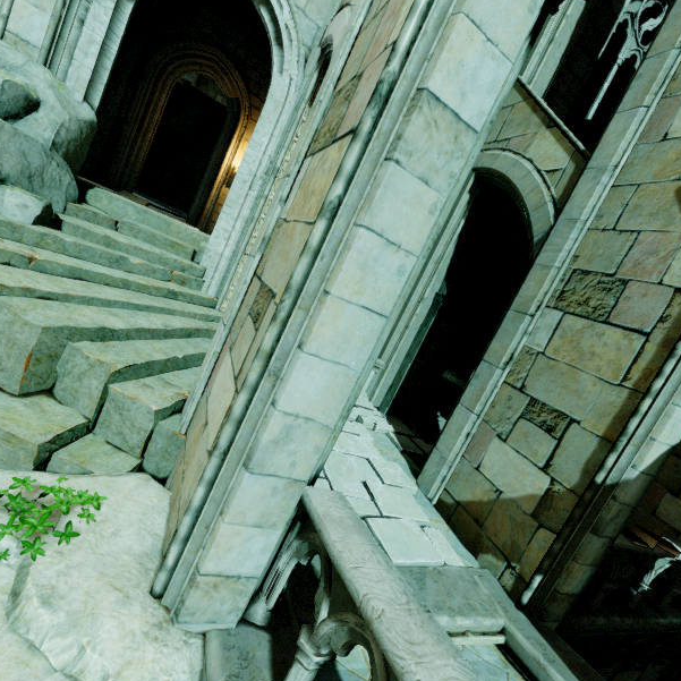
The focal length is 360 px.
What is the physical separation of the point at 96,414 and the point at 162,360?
0.98 meters

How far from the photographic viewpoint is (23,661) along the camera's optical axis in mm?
2141

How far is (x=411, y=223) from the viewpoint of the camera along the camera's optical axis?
223 cm

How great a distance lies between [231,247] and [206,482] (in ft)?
18.6

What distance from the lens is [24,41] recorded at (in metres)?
5.33

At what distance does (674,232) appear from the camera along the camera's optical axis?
172 inches

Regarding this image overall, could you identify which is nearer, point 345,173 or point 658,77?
point 345,173

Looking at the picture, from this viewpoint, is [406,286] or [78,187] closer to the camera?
[406,286]

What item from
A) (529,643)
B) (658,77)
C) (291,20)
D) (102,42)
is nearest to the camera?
(529,643)

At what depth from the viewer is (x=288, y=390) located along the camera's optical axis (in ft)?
7.62

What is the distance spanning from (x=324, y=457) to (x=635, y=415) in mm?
3681

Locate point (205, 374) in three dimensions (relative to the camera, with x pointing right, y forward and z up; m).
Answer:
(-1.55, 4.22, -0.39)

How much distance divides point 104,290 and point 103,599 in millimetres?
4247

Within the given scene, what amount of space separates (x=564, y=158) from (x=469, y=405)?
4.68 m

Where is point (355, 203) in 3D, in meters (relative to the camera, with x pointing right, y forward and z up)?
(0.09, 2.21, 0.85)

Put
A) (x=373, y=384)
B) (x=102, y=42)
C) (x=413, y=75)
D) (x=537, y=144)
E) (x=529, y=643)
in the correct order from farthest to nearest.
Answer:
(x=373, y=384) → (x=537, y=144) → (x=102, y=42) → (x=529, y=643) → (x=413, y=75)

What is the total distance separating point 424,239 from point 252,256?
244 centimetres

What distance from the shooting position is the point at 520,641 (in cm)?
399

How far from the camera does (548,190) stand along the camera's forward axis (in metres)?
6.34

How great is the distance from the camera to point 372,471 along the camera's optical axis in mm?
6085

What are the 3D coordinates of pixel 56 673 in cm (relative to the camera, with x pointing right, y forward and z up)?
(-163, 216, -191)

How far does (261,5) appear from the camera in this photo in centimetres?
642

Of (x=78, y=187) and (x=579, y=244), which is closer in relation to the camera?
(x=579, y=244)
